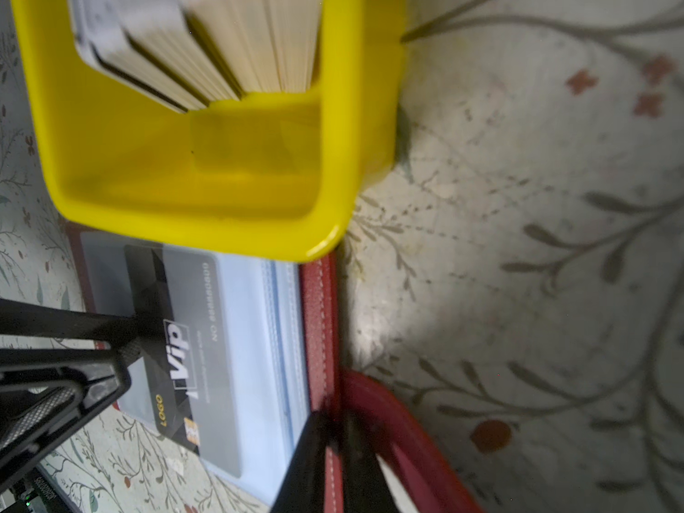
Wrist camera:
Which is nearer to the fingers' tips: the red card holder at (342, 389) or the small yellow plastic tray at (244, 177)? Answer: the red card holder
